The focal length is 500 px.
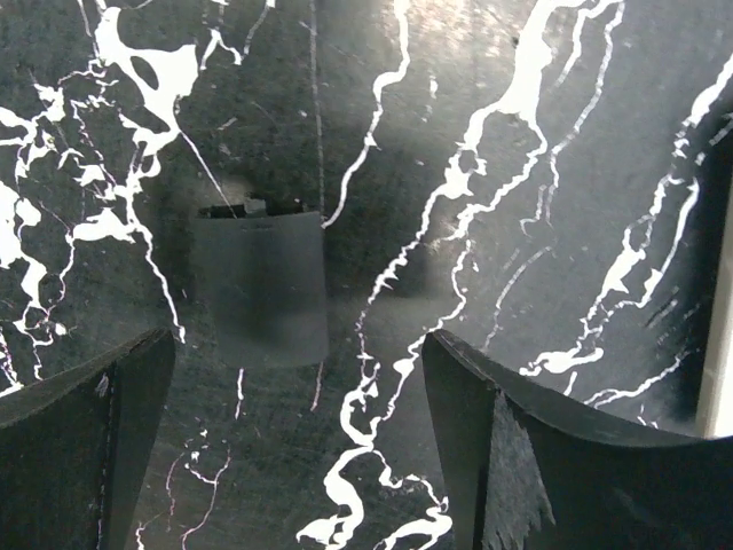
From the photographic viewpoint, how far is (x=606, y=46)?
13.9cm

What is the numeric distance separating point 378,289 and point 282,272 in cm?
3.3

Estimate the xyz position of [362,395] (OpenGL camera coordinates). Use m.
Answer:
(-0.002, -0.046, -0.188)

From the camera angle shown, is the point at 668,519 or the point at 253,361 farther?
the point at 253,361

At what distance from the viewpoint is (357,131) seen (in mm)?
143

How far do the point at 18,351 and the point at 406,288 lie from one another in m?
0.140

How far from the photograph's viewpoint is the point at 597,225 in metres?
0.163

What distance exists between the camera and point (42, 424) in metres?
0.074

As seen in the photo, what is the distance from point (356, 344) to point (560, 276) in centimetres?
7.2

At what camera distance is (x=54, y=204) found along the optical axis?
5.69 inches

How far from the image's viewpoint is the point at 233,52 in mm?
130

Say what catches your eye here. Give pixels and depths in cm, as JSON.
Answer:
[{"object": "battery cover", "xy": [261, 287], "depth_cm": 16.3}]

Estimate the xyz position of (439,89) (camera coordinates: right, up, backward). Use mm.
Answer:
(20, 51, -140)

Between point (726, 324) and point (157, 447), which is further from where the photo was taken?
point (157, 447)

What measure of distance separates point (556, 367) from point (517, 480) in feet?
0.378

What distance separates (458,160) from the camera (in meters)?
0.150

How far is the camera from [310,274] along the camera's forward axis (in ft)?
0.533

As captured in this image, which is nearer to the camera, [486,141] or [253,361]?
[486,141]
